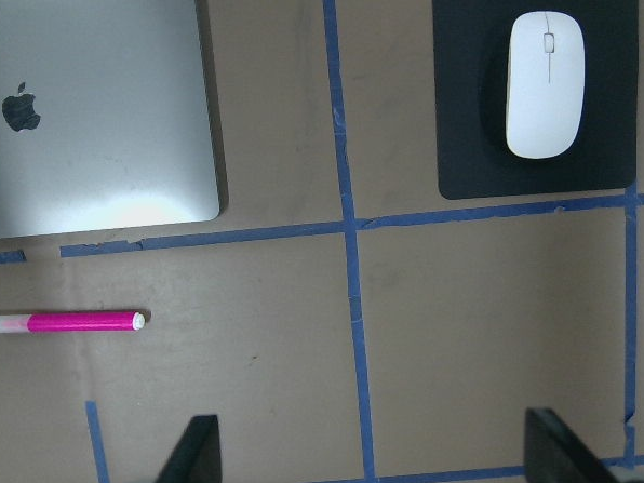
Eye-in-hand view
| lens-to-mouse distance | 38.3 centimetres |
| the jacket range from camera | not visible |
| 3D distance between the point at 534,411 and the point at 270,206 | 31.6 centimetres |
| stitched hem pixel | no stitched hem visible |
